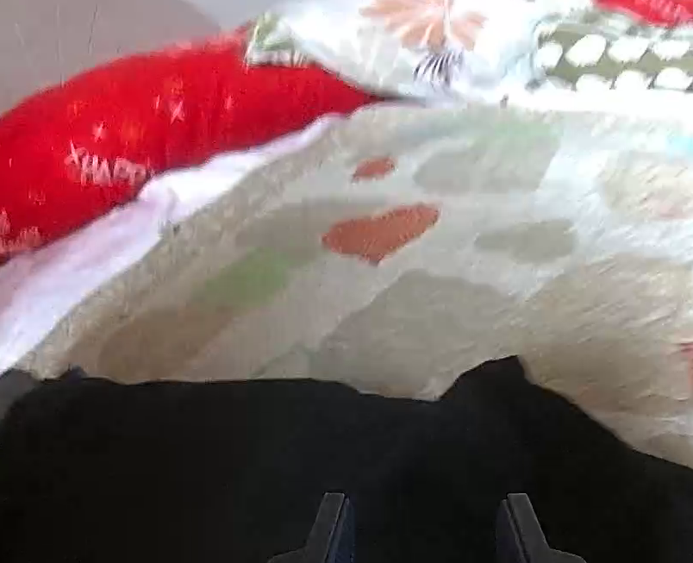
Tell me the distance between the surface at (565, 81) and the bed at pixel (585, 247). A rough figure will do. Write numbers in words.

Three hundred ninety-three millimetres

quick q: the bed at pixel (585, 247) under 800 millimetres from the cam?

Yes

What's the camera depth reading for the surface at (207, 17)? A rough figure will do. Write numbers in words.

One thousand eight hundred eighty-two millimetres

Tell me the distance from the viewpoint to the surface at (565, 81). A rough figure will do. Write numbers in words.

Six hundred millimetres

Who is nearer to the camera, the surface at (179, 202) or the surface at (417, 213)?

The surface at (417, 213)

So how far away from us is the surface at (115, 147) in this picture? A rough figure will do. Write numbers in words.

Seven hundred seventy-eight millimetres

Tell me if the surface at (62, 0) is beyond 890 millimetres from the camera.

Yes

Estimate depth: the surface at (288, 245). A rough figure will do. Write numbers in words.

Four hundred forty-seven millimetres

